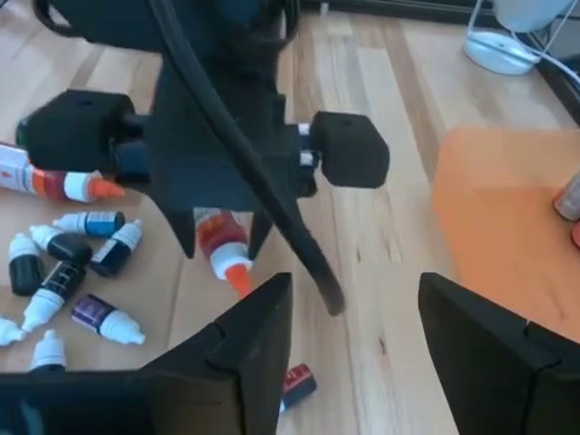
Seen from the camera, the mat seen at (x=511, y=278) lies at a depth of 31.5 centimeters.
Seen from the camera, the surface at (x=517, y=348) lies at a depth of 6.1 centimeters.
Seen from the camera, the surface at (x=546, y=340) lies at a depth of 6.4 centimeters.
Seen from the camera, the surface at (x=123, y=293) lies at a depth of 28.5 centimeters.
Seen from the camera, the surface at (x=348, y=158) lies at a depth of 21.2 centimeters.
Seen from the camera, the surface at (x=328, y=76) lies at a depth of 48.2 centimeters.
